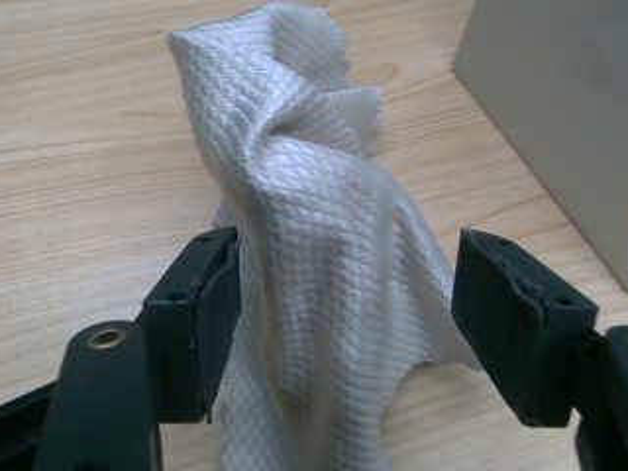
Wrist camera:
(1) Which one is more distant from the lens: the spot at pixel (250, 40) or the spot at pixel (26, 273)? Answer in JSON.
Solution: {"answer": "spot at pixel (26, 273)"}
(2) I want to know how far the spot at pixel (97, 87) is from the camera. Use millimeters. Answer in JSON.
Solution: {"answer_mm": 208}
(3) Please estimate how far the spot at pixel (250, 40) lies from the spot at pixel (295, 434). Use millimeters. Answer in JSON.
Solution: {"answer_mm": 113}
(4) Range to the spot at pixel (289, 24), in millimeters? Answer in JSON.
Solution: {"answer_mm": 145}
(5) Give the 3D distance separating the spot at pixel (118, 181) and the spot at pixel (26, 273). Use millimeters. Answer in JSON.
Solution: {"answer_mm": 51}
